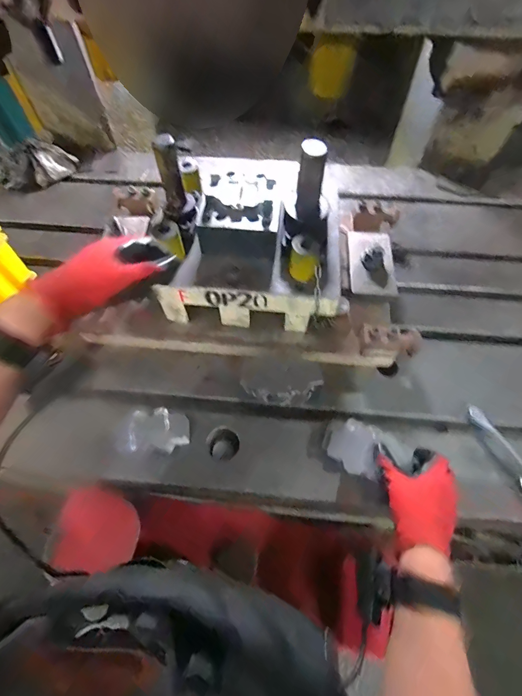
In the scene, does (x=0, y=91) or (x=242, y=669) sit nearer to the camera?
(x=242, y=669)

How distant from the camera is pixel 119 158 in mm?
950

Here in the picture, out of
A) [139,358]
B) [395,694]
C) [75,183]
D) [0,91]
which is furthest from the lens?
[0,91]

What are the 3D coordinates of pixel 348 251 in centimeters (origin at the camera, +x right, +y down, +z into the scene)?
(17.3, -19.1, 67.0)

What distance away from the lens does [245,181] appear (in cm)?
55.7

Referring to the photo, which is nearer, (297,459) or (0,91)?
(297,459)

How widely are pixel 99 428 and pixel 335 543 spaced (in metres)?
0.443

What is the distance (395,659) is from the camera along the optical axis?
34.6 centimetres

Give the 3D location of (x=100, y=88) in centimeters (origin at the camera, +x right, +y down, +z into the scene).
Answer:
(-40.6, -65.6, 85.6)

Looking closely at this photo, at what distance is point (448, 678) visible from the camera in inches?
12.37

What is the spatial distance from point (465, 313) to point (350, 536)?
48.5 centimetres

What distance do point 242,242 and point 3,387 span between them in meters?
0.445

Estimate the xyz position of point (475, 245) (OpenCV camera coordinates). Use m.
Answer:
(0.549, -0.263, 0.865)

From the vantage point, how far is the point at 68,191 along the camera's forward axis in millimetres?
869

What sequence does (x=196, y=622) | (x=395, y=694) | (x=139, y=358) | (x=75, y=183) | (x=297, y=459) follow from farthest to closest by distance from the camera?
(x=75, y=183)
(x=139, y=358)
(x=297, y=459)
(x=395, y=694)
(x=196, y=622)

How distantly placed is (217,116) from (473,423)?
1467 mm

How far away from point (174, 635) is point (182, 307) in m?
0.431

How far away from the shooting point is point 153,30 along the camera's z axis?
3.036ft

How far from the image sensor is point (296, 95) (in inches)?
61.84

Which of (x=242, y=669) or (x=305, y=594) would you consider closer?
(x=242, y=669)

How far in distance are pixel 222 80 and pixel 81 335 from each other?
118.9 cm

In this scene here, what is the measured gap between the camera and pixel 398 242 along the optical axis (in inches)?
30.03

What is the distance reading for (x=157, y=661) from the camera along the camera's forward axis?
0.209 metres
